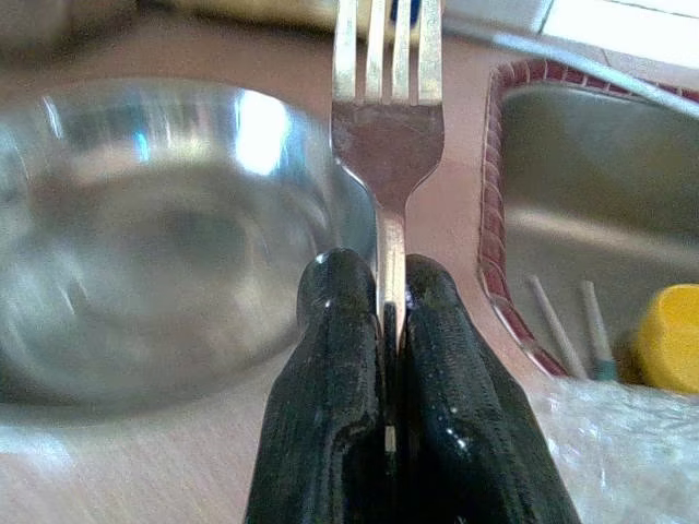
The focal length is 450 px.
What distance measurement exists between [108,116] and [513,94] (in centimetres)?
29.1

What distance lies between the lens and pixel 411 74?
122mm

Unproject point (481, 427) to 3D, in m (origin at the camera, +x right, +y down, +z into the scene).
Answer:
(0.017, 0.022, 0.057)

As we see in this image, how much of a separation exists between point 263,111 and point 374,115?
99 millimetres

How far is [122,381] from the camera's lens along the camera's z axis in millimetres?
151

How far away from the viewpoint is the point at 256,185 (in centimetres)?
20.8

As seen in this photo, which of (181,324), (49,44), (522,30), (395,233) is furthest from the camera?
(522,30)

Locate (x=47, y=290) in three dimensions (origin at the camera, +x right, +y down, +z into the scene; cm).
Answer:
(-11.7, 1.2, 16.8)

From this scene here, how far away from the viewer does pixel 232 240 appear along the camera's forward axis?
197 millimetres

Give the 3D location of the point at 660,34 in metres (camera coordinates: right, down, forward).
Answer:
(0.286, -0.210, 0.408)

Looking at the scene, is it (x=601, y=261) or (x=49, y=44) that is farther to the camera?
(x=601, y=261)

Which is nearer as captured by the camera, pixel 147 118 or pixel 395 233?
pixel 395 233

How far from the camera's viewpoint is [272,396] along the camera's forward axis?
0.211 ft

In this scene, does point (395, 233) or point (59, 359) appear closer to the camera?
point (395, 233)

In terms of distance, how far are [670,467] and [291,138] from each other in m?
0.18

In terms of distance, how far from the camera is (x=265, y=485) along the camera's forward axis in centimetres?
5.4

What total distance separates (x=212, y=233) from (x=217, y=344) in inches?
2.23

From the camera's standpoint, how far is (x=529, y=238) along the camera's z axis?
0.44 metres

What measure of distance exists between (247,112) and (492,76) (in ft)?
0.73

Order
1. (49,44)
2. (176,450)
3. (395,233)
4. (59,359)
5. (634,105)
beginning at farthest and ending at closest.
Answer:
(634,105) → (49,44) → (59,359) → (176,450) → (395,233)

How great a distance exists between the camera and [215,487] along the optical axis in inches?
4.76

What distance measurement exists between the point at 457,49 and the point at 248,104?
9.46 inches

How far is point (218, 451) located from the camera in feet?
0.42
